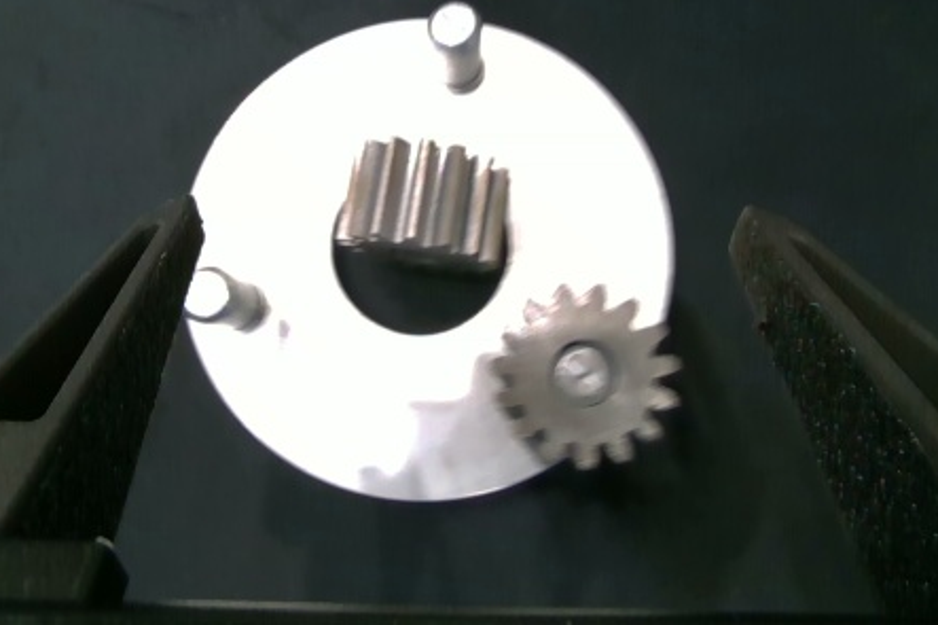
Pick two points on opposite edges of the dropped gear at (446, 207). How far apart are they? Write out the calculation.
Real size ≈ 3.9 cm
Opposite edges: (349, 186), (504, 220)
Apparent size = √((504 - 349)² + (220 - 186)²) = 159 px
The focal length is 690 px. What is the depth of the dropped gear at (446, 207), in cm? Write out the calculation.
Distance = focal length · real size / apparent size = 690 · 3.9 / 159 = 16.9 cm
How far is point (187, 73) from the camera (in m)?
0.217
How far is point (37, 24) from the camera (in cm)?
22.5
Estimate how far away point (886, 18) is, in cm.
20.3
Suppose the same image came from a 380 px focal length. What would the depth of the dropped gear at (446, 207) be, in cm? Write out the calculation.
Distance = focal length · real size / apparent size = 380 · 3.9 / 159 = 9.3 cm
